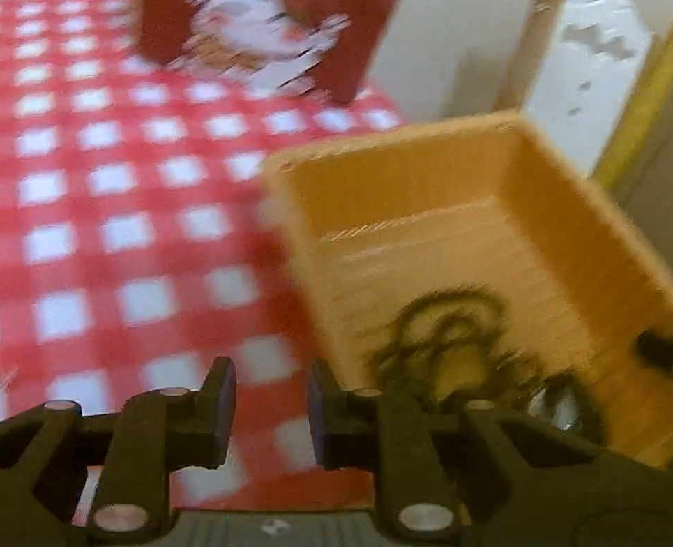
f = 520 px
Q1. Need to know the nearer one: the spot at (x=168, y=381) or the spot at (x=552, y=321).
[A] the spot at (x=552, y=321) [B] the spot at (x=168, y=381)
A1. B

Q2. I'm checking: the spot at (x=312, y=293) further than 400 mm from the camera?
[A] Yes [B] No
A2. B

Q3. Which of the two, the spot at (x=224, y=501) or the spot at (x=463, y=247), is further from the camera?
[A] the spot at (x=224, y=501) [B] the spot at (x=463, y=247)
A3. B

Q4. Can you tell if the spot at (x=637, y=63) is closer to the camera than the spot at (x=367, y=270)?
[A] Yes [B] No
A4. B

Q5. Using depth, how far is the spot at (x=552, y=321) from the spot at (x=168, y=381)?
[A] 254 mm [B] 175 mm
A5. A

